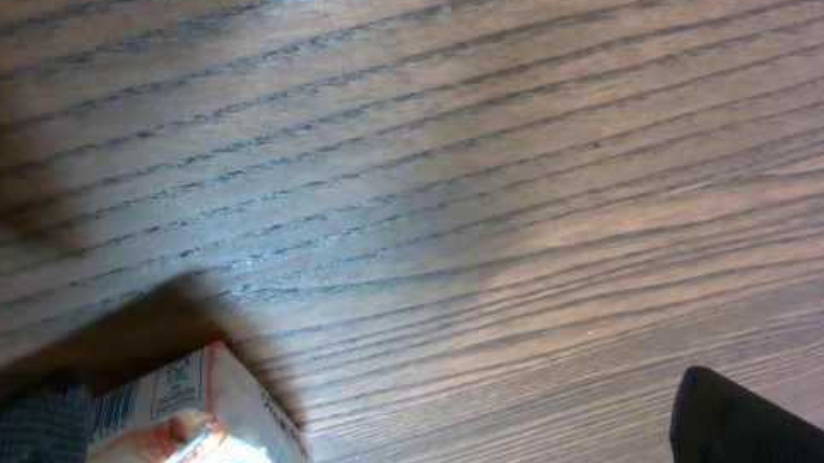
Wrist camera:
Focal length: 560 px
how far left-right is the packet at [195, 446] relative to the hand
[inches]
I'd say 1.3 in to the left.
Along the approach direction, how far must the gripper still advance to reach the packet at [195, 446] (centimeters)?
Estimated 0.5 cm.
